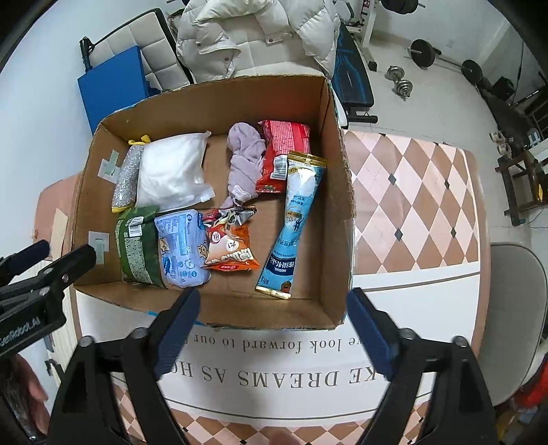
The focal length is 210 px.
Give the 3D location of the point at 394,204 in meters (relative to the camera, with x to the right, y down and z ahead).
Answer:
(0.165, -0.035, 0.248)

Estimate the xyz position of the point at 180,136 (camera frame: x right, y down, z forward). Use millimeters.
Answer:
(-119, -124, 242)

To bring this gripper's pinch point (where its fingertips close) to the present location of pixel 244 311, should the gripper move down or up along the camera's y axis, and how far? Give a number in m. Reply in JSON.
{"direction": "down", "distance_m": 0.042}

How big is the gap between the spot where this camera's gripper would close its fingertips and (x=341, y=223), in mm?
83

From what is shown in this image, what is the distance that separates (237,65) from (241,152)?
63.5 centimetres

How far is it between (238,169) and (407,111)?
52.24 inches

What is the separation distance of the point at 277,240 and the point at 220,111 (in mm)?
181

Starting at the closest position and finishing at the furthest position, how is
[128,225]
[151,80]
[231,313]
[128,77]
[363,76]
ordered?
[231,313], [128,225], [128,77], [151,80], [363,76]

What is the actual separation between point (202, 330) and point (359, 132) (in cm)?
35.5

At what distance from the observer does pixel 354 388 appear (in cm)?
22.2

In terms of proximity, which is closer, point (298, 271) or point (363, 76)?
point (298, 271)

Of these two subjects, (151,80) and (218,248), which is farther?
(151,80)

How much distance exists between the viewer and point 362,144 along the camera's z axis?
0.857 feet

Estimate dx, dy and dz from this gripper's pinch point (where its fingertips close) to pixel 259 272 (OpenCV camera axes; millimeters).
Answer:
(-15, 14, 124)

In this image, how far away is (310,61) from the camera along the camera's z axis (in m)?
0.59

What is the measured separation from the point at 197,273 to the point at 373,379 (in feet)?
0.93

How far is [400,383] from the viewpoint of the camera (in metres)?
0.04

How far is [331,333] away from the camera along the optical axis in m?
0.24

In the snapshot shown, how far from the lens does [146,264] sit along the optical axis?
0.24m

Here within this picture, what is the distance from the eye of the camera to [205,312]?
18.6 cm

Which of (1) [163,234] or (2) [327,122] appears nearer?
(2) [327,122]

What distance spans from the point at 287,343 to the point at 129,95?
0.85m

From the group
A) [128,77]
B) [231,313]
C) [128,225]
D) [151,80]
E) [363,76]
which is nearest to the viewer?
[231,313]

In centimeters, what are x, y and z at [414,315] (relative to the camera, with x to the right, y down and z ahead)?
(19.9, 11.6, 22.6)

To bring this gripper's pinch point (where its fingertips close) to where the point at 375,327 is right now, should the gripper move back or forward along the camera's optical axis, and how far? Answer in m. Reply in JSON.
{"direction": "back", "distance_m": 0.057}

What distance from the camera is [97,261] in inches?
9.06

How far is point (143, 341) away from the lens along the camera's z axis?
0.06 metres
